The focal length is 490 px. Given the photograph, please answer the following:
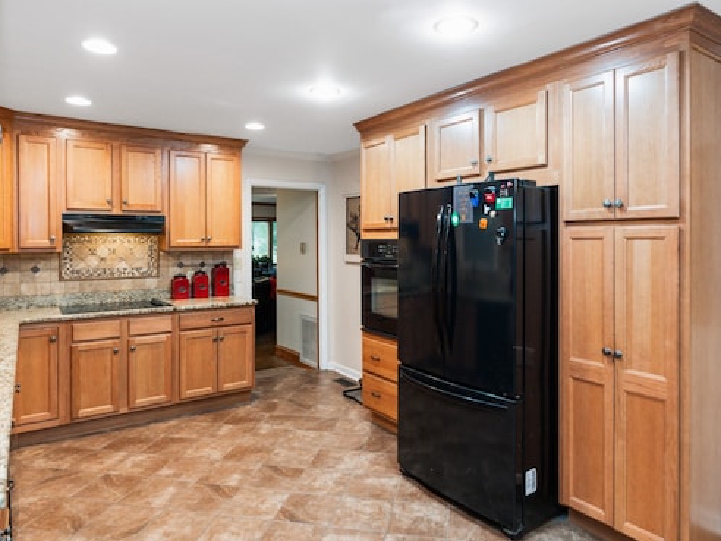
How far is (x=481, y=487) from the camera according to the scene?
8.38ft

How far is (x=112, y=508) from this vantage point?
110 inches

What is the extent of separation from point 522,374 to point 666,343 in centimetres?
63

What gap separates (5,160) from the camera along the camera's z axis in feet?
11.8

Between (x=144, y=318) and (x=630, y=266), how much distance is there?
134 inches

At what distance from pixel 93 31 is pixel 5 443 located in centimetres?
180

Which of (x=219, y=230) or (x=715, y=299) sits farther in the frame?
(x=219, y=230)

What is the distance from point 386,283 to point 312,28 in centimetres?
192

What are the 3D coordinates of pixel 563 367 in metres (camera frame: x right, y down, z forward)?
(1.03, 0.49, 2.50)

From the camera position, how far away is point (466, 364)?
2.59 metres

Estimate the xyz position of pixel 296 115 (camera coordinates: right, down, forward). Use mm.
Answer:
(-477, -1169, 3681)

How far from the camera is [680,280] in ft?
6.63

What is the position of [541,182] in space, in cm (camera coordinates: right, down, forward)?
(94, -46, 252)

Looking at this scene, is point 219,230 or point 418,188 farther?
point 219,230

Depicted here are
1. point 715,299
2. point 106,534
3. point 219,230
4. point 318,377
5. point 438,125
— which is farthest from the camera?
point 318,377

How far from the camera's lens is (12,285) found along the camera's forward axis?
3969 mm

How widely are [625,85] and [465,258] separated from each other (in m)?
1.08

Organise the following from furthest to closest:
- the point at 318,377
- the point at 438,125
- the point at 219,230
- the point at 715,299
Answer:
1. the point at 318,377
2. the point at 219,230
3. the point at 438,125
4. the point at 715,299

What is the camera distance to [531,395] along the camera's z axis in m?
2.43

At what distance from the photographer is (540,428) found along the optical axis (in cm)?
248

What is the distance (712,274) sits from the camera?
84.4 inches

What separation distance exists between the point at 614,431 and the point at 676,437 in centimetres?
26

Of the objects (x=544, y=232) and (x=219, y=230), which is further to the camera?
(x=219, y=230)
